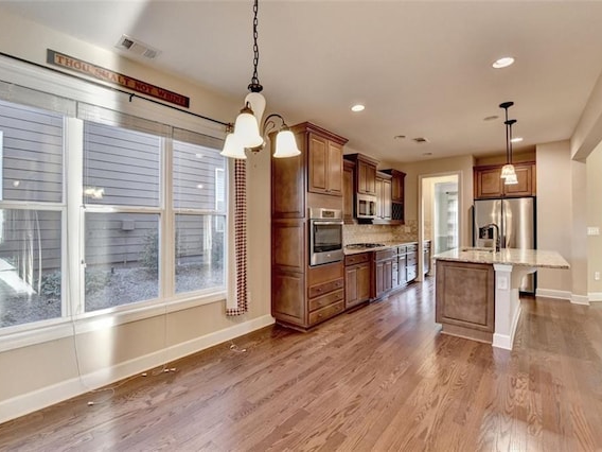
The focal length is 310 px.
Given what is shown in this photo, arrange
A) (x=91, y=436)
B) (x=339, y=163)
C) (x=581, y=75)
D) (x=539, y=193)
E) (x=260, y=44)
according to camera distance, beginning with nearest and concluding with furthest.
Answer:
(x=91, y=436)
(x=260, y=44)
(x=581, y=75)
(x=339, y=163)
(x=539, y=193)

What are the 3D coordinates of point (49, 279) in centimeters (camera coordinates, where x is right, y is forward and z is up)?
(-190, 228, -40)

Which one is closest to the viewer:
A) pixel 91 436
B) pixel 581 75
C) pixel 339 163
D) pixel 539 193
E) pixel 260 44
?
pixel 91 436

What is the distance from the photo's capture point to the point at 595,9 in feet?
6.71

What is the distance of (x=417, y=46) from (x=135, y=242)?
2907mm

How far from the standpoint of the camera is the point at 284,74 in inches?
114

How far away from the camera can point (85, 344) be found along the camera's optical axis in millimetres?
2398

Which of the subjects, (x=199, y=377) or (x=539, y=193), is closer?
(x=199, y=377)

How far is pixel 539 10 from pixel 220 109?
2794 millimetres

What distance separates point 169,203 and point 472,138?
4699mm

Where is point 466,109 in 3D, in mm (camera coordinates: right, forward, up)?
(2029, 3768, 1421)

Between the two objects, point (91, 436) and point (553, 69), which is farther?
point (553, 69)

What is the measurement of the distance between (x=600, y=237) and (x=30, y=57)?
7.35 metres

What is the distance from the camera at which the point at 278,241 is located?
154 inches

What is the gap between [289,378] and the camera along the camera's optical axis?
2581 mm

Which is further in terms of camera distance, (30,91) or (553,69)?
(553,69)

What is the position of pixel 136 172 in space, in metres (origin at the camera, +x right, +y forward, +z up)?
(-1.51, 2.78, 0.49)

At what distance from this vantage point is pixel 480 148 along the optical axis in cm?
559

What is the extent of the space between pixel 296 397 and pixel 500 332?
2.31 m

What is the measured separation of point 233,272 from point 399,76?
2.59 meters

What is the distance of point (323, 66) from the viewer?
8.99 ft

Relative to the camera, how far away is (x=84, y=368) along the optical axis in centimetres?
239

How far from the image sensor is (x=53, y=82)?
7.30ft
